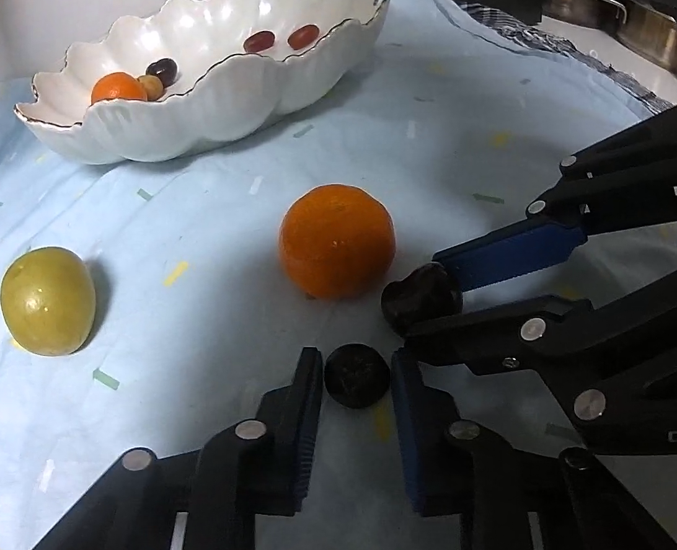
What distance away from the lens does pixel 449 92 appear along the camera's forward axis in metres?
0.241

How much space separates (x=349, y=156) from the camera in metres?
0.201

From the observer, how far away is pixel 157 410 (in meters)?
0.125

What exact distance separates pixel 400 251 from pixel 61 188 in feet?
0.774

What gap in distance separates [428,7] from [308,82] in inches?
11.40

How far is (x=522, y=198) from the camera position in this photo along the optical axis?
0.173 meters

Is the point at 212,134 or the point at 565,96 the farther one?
the point at 565,96

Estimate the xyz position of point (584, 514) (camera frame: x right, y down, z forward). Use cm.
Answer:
(4.3, 4.4, 4.8)

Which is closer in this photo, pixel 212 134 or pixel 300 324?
pixel 300 324

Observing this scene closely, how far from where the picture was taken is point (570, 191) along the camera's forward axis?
109 millimetres

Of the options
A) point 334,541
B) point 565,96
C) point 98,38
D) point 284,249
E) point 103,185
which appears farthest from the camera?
point 98,38

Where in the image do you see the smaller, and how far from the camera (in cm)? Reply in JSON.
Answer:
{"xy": [357, 374], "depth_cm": 12.0}

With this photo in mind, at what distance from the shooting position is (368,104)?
0.766ft

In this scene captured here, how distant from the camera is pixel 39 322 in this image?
0.116 metres

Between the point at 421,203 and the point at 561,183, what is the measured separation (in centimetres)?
7.2

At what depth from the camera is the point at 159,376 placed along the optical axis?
0.134 meters

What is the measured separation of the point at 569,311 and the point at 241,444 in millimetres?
84

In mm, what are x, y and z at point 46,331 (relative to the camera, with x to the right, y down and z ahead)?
(-117, 24, 119)
